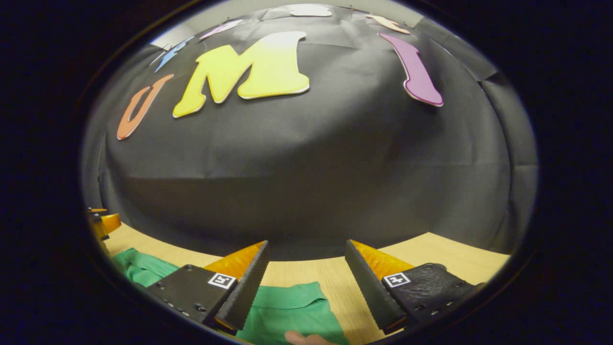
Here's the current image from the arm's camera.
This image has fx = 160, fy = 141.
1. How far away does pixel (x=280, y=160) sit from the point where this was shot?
25.2 cm
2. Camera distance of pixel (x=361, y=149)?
26.0 cm
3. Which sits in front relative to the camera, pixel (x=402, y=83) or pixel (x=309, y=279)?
pixel (x=309, y=279)
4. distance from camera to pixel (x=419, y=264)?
17.8 cm
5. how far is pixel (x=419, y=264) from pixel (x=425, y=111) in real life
36.9 cm
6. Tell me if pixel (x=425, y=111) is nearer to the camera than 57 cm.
yes
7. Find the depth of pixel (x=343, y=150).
25.9 cm
